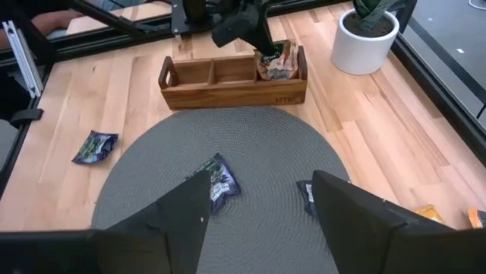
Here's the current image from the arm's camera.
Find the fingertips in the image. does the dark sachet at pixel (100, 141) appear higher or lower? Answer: higher
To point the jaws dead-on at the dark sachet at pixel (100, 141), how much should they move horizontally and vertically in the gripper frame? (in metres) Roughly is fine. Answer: 0.26 to the left, 0.10 down
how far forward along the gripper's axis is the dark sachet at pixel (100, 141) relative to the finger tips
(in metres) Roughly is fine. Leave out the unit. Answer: 0.30
